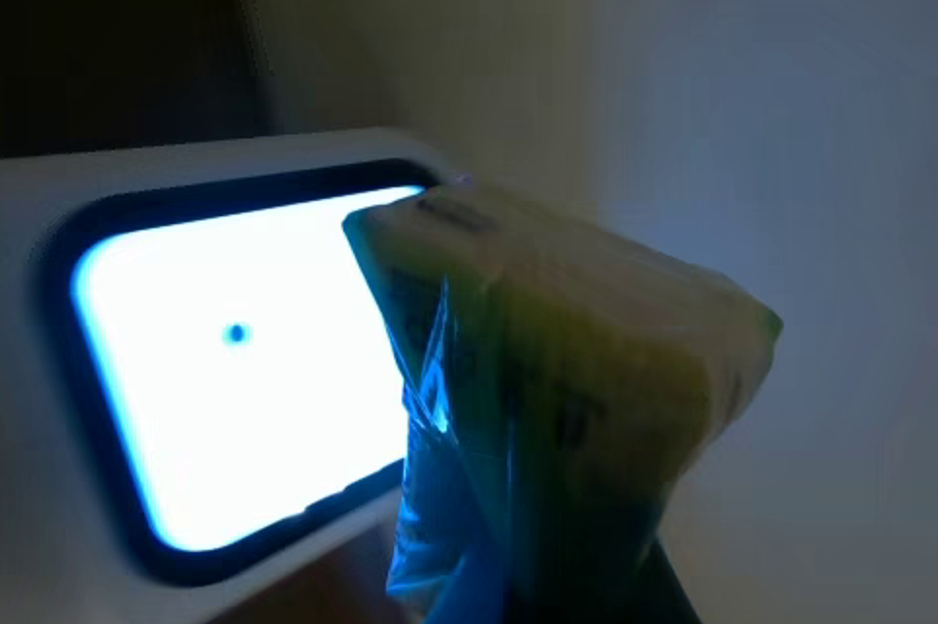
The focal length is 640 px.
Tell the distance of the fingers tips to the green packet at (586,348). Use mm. Estimated at 40 mm.
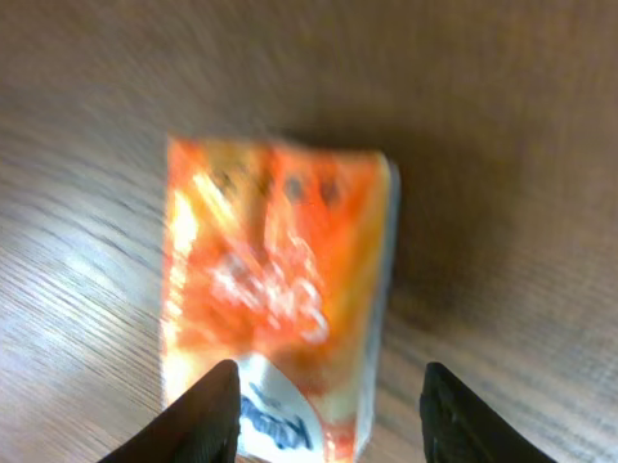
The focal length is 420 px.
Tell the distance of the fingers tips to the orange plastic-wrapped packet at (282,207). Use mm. Estimated at 41 mm.
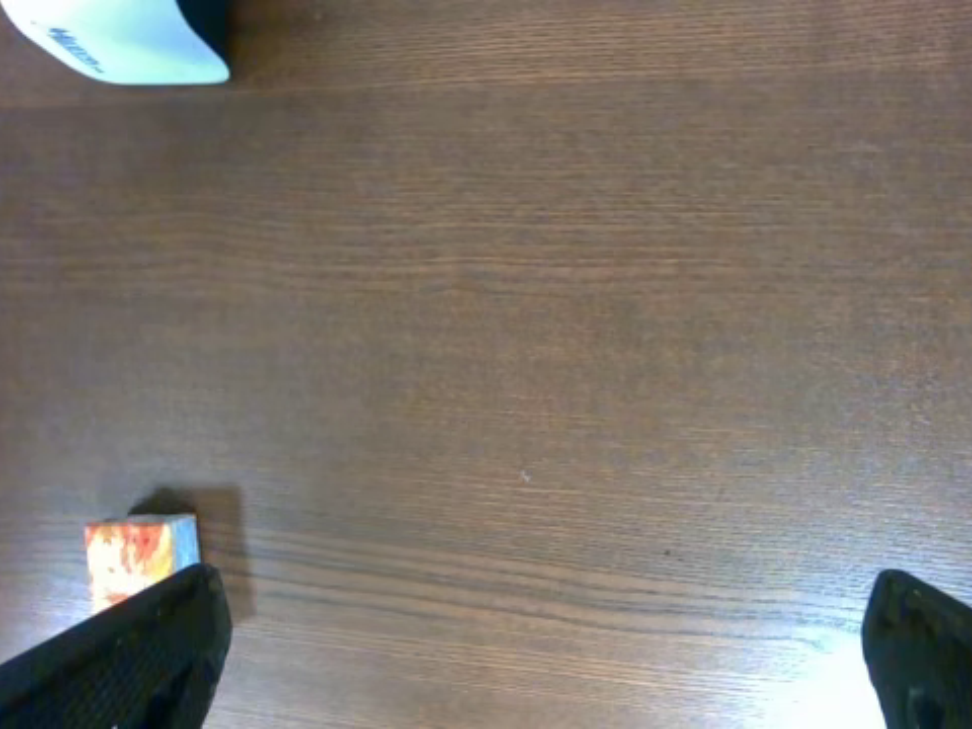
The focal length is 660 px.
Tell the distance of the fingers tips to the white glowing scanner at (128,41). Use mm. Estimated at 349 mm.
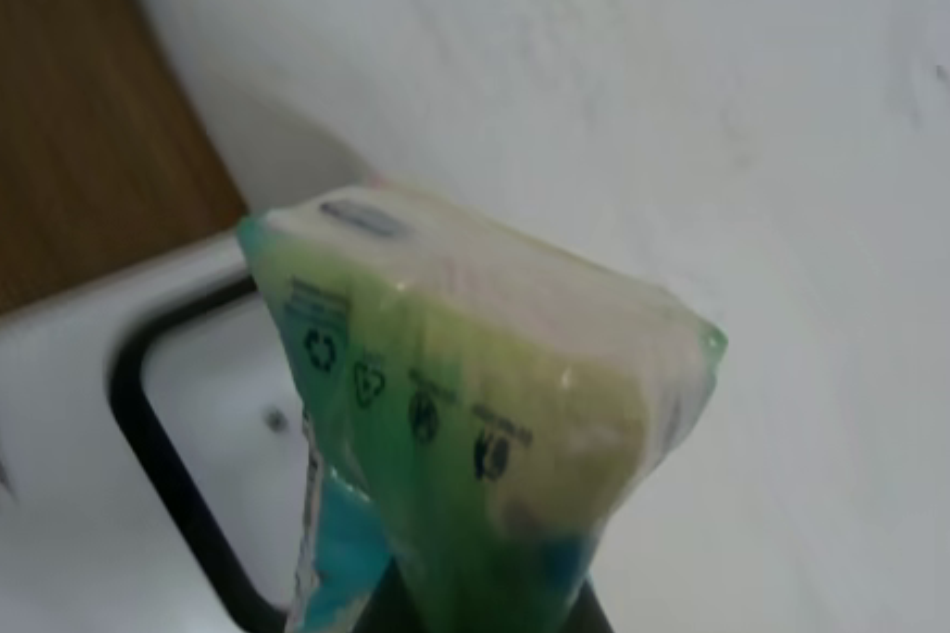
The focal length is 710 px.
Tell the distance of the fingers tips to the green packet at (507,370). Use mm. Estimated at 39 mm.
